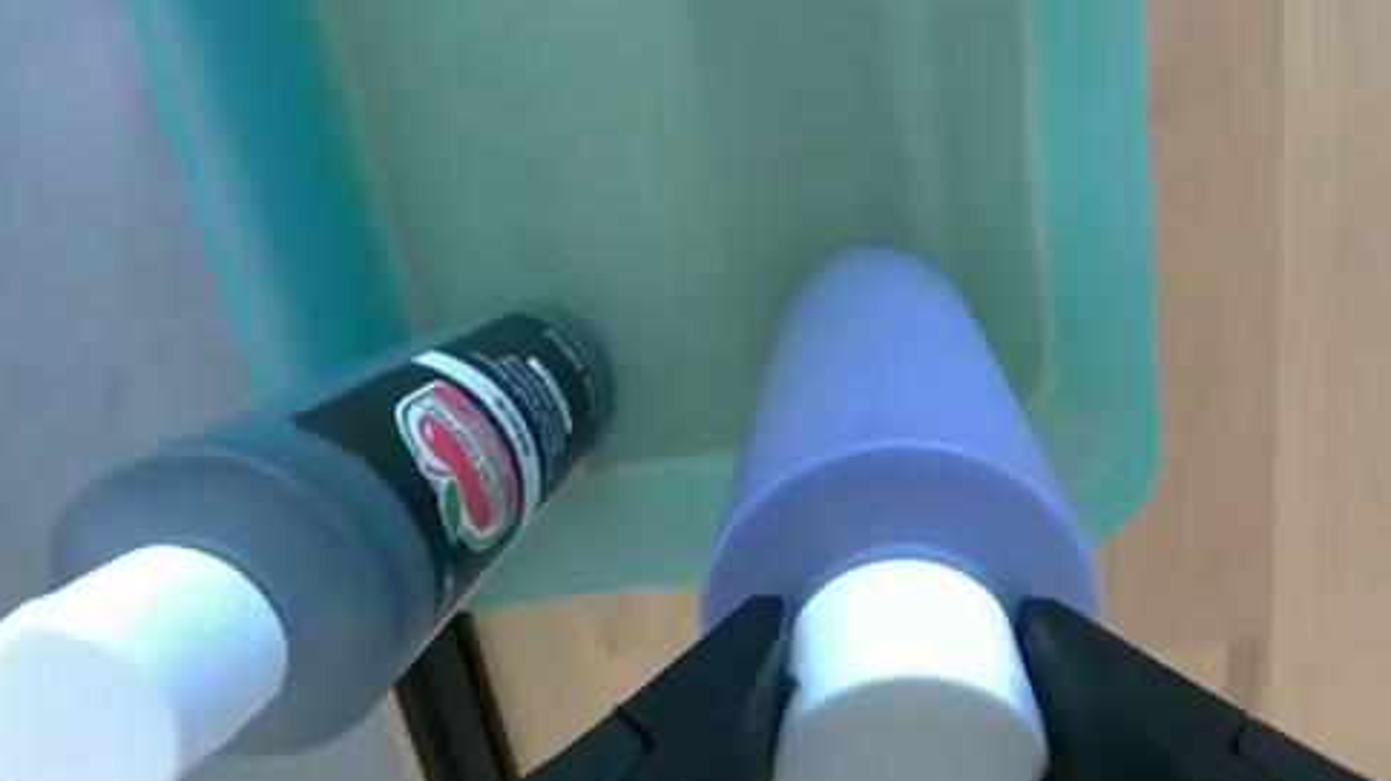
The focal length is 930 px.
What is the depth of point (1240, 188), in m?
0.235
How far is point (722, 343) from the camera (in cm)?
25.3
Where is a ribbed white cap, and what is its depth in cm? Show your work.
Pixel: (122, 673)
Edge pixels: (46, 598), (191, 764)
Apparent size = √((191 - 46)² + (764 - 598)²) = 220 px
Actual size ≈ 2.6 cm
Distance = focal length × actual size / apparent size = 930 × 2.6 / 220 = 11.0 cm
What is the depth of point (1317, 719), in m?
0.285
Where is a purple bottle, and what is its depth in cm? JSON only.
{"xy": [900, 526], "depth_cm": 10.6}
